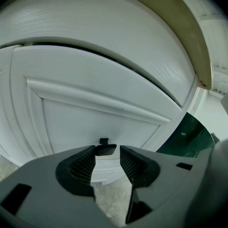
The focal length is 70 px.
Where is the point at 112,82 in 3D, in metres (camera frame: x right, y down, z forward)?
(-0.001, -0.031, 0.063)

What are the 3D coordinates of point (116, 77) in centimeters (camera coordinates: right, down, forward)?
(0.3, -3.6, 6.2)

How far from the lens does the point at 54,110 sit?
6.6cm

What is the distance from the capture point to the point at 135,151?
0.074 metres

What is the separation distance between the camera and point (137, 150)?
0.075 m

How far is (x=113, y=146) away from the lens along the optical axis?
0.097 m

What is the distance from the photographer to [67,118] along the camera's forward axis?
0.077m

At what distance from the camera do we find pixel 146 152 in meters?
0.069

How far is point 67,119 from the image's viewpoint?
0.254 feet

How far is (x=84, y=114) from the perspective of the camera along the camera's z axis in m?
0.080
